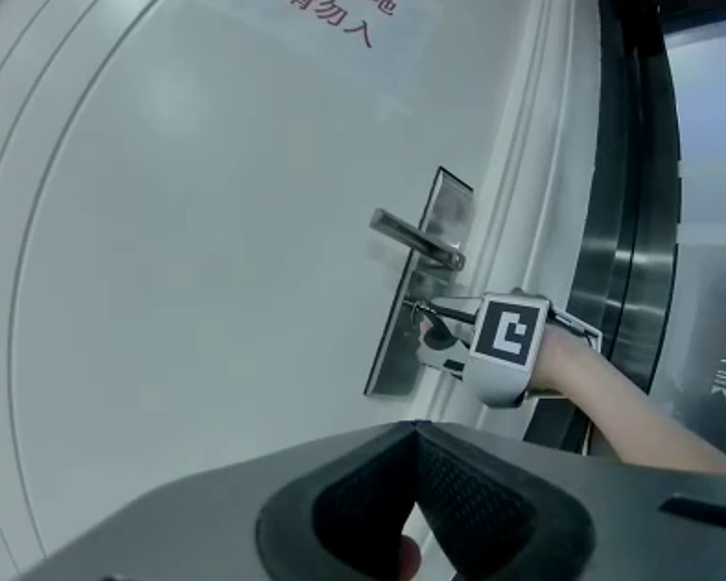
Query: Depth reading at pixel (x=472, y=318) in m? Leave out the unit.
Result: 0.282
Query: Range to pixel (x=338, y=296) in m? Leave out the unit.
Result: 0.332
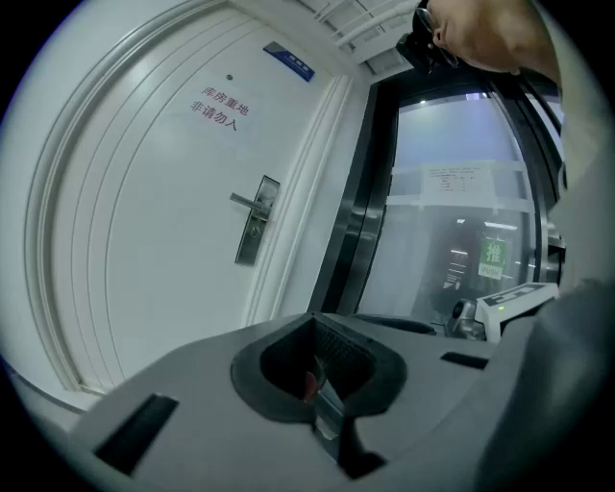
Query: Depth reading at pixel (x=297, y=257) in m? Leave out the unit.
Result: 0.603
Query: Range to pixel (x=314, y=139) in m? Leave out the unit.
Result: 0.547
